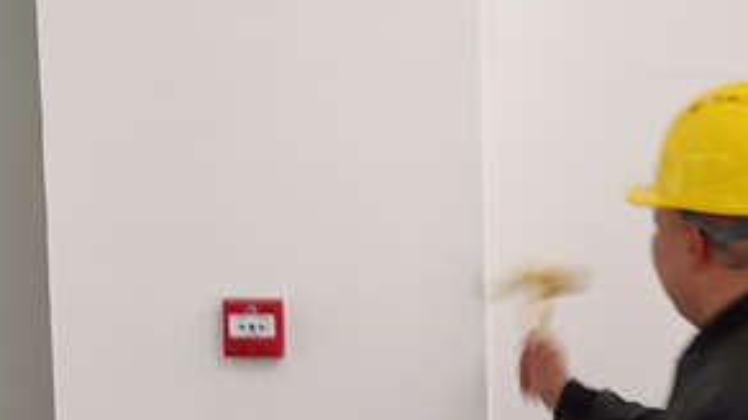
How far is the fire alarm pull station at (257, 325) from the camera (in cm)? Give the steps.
Edge pixels: (220, 329), (286, 329)
Physical span ≈ 10.5 cm
Apparent span = 286 - 220 = 66 px
Focal length ≈ 1540 px
Depth = focal length * physical span / apparent span = 1540 * 10.5 / 66 = 245.0 cm
